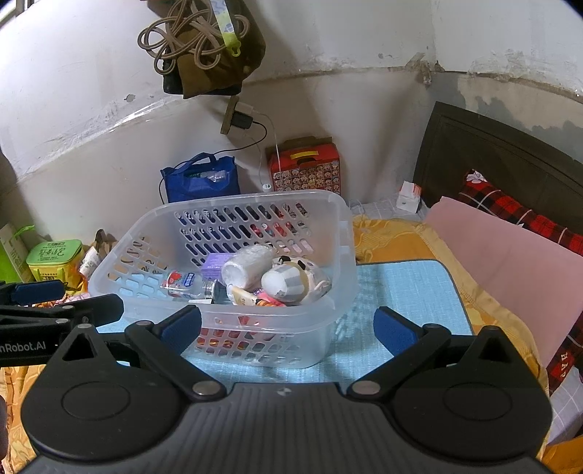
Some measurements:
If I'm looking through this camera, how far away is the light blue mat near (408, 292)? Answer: About 33.7 centimetres.
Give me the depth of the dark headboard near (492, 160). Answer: About 70.2 centimetres.
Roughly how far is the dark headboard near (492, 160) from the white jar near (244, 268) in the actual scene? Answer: About 89.9 centimetres.
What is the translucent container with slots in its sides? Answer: A plastic basket
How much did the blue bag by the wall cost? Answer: Can't tell from the photo
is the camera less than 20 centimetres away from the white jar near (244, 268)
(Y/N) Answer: N.
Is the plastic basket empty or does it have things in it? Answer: The basket has several items in it.
